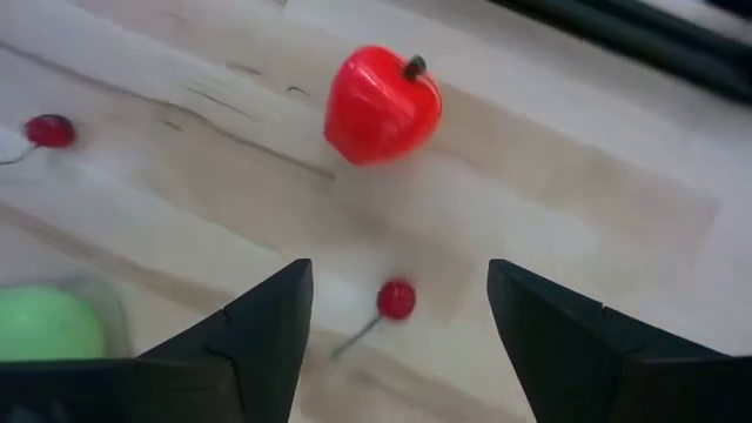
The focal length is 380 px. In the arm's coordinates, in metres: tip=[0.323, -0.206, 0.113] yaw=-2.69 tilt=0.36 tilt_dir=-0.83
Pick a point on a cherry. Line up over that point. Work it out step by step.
Cherry: pixel (395, 299)
Going straight down, the gripper lands at: (414, 238)
Offset right in the picture ≈ -0.010 m
Offset up in the picture ≈ -0.032 m
Picture right, in the arm's axes = (cos(yaw), sin(yaw)) = (cos(-2.69), sin(-2.69)) = (-0.900, -0.436)
Picture up, in the arm's axes = (-sin(yaw), cos(yaw)) = (0.436, -0.900)
Move = offset right × picture right + offset up × picture up = -0.010 × (-0.900, -0.436) + (-0.032) × (0.436, -0.900) = (-0.005, 0.033) m
New position = tip + move = (0.323, -0.206) + (-0.005, 0.033) = (0.318, -0.173) m
Length of the move = √((-0.005)² + 0.033²) = 0.033 m
Lined up already (within 0.02 m)? 0.033 ≥ 0.02, so no
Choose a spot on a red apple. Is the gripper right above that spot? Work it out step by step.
Red apple: pixel (382, 105)
Going straight down, the gripper lands at: (414, 238)
Offset right in the picture ≈ -0.015 m
Offset up in the picture ≈ 0.066 m
Picture right, in the arm's axes = (cos(yaw), sin(yaw)) = (cos(-2.69), sin(-2.69)) = (-0.900, -0.436)
Picture up, in the arm's axes = (-sin(yaw), cos(yaw)) = (0.436, -0.900)
Move = offset right × picture right + offset up × picture up = -0.015 × (-0.900, -0.436) + 0.066 × (0.436, -0.900) = (0.042, -0.053) m
New position = tip + move = (0.323, -0.206) + (0.042, -0.053) = (0.365, -0.259) m
Length of the move = √(0.042² + (-0.053)²) = 0.068 m
Lined up (within 0.02 m)? 0.068 ≥ 0.02, so no
